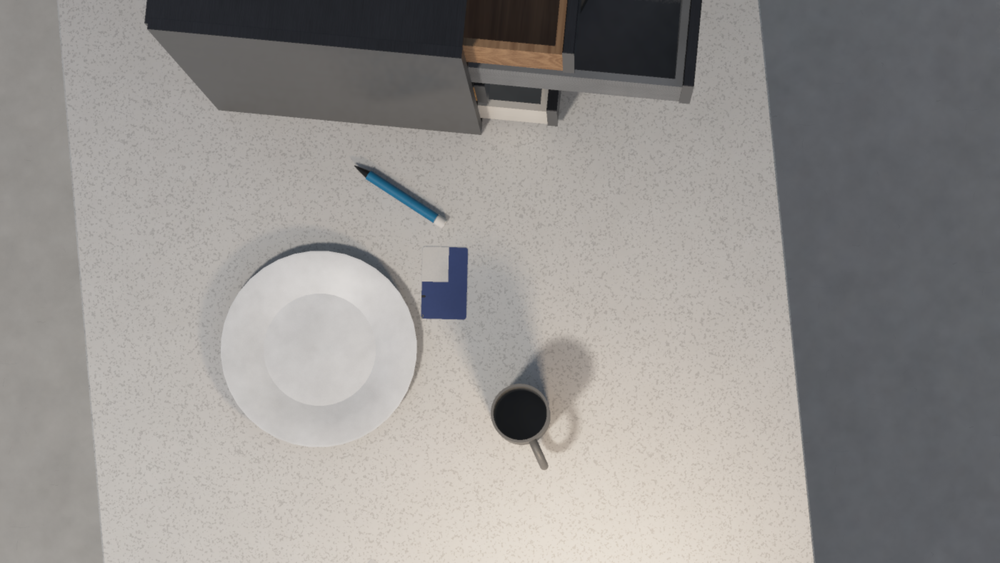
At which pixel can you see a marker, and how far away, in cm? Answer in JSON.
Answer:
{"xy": [403, 197], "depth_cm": 386.7}

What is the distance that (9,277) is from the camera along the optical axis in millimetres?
4533

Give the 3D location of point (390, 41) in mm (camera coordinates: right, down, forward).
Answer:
(-109, -240, 3247)

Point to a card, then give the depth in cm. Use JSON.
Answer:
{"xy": [444, 283], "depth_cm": 386.9}

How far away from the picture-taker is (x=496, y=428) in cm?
374.3

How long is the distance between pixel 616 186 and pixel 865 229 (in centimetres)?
73.4

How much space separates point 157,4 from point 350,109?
0.535 m

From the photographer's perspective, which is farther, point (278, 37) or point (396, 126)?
point (396, 126)

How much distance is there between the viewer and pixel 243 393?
12.630ft

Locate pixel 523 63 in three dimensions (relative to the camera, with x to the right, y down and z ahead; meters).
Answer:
(0.024, -0.226, 3.372)

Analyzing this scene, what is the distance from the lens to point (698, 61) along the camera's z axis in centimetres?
388.2

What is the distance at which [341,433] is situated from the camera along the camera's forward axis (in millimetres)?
3843

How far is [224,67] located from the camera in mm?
3492

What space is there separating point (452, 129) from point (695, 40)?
1.708 ft

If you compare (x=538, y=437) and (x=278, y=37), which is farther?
(x=538, y=437)

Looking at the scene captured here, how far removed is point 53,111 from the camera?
179.08 inches

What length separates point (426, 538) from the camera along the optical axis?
384.8 cm

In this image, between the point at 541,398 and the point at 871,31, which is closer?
the point at 541,398

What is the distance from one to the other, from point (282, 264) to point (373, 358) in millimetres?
155
